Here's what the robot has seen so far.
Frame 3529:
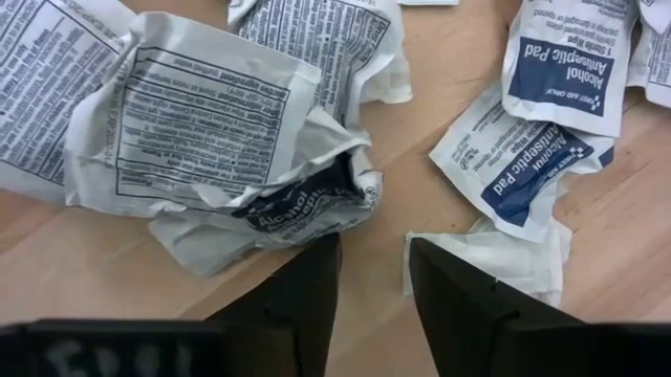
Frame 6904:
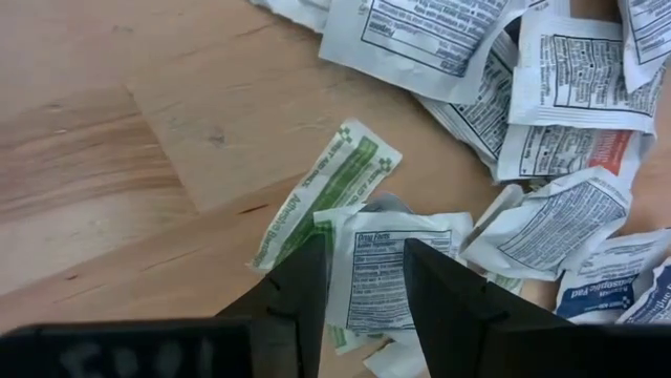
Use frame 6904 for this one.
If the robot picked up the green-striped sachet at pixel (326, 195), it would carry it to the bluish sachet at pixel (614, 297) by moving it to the right in the frame.
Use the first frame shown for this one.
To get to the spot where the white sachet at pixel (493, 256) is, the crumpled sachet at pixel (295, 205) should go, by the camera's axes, 6 centimeters right, 2 centimeters down and 2 centimeters forward.
